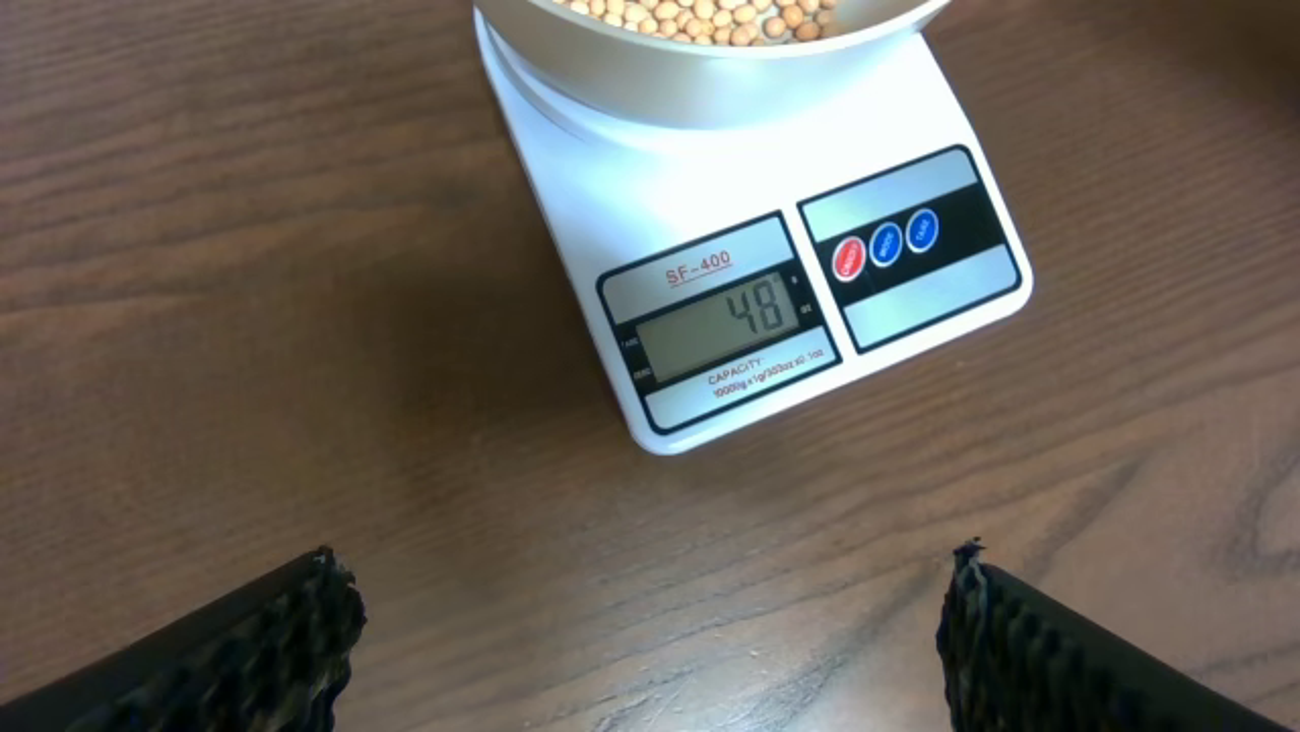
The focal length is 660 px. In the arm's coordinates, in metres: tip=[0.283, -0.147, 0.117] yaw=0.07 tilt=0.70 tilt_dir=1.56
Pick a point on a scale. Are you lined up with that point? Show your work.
Scale: at (772, 287)
Going straight down, the gripper lands at: (623, 559)
Gap right in the image ≈ 0.046 m
Gap up in the image ≈ 0.088 m
Image right, in the arm's axes = (cos(yaw), sin(yaw)) = (cos(0.07), sin(0.07)) = (0.998, 0.070)
Image up, in the arm's axes = (-sin(yaw), cos(yaw)) = (-0.070, 0.998)
Move = gap right · image right + gap up · image up = 0.046 · (0.998, 0.070) + 0.088 · (-0.070, 0.998) = (0.040, 0.091) m
New position = tip + move = (0.283, -0.147) + (0.040, 0.091) = (0.323, -0.056) m
Distance to move = √(0.040² + 0.091²) = 0.099 m
Lined up (within 0.02 m)? 0.099 ≥ 0.02, so no
